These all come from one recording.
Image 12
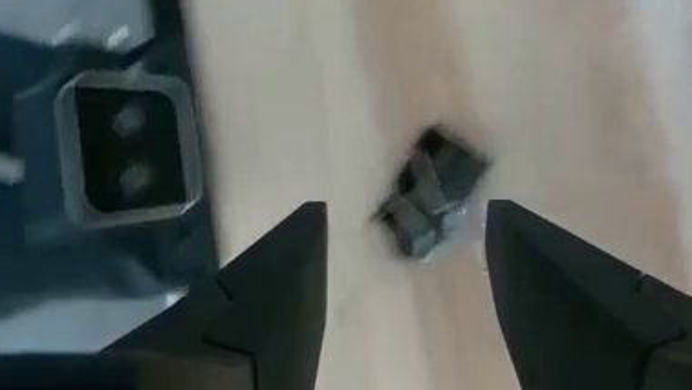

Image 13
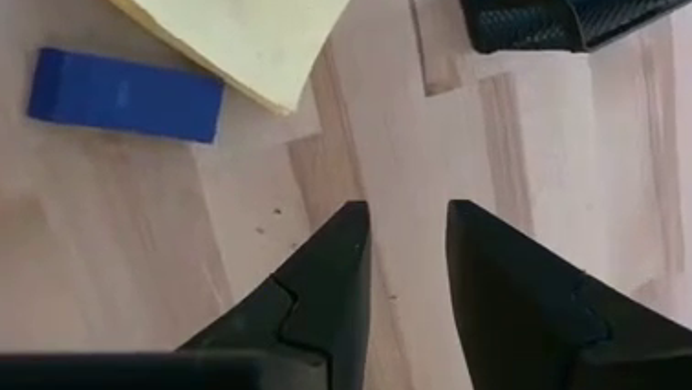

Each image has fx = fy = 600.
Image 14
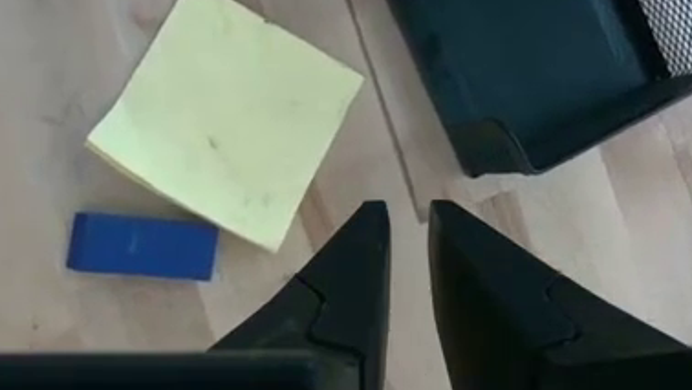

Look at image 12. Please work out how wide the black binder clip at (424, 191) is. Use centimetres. 2.0
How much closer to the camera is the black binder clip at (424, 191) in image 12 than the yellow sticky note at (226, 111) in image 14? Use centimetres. 6.6
